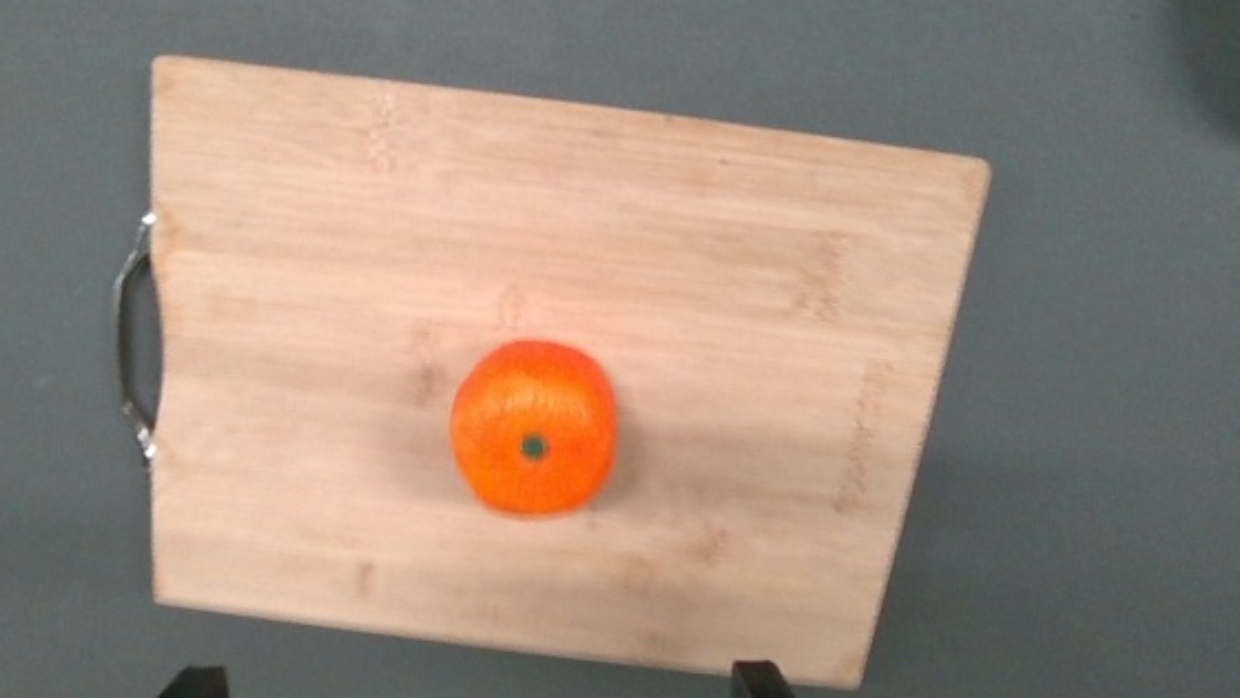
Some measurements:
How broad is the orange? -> 6.1 cm
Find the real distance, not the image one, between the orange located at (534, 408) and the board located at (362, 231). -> 10.8 cm
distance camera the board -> 35.0 cm
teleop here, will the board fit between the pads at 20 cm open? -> No
